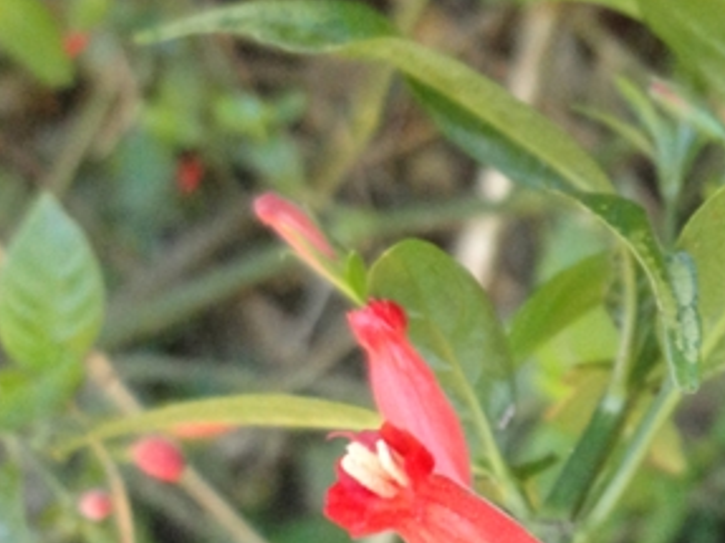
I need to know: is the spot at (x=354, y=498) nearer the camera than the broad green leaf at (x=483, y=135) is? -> yes
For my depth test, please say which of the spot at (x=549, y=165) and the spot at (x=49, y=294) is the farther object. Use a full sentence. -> Between the spot at (x=49, y=294) and the spot at (x=549, y=165), the one that lies farther from the camera is the spot at (x=49, y=294).
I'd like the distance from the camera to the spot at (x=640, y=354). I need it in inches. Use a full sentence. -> The spot at (x=640, y=354) appears at a camera distance of 5.2 in.
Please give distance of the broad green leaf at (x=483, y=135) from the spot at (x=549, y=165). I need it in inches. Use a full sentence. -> distance from the broad green leaf at (x=483, y=135) to the spot at (x=549, y=165) is roughly 0.3 in
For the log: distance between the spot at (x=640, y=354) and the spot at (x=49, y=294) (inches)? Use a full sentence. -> The actual distance between the spot at (x=640, y=354) and the spot at (x=49, y=294) is close to 2.6 in.
